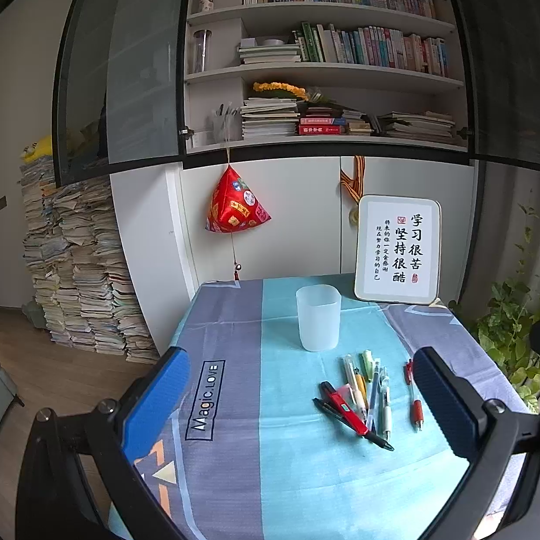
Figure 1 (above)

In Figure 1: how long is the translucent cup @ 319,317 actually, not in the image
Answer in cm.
11.4 cm
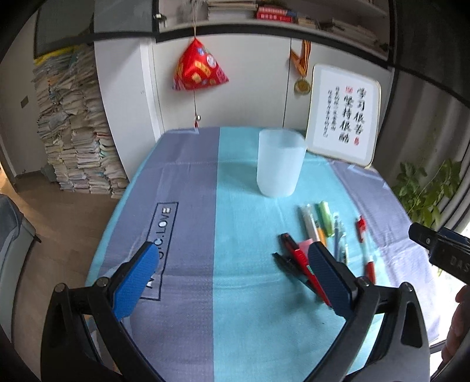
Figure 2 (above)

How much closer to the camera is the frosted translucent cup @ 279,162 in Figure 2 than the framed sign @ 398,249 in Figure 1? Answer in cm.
31.4 cm
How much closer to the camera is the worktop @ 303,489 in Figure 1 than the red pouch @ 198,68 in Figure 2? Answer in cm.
21.6 cm
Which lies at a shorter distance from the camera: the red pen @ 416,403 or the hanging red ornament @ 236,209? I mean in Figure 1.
the red pen
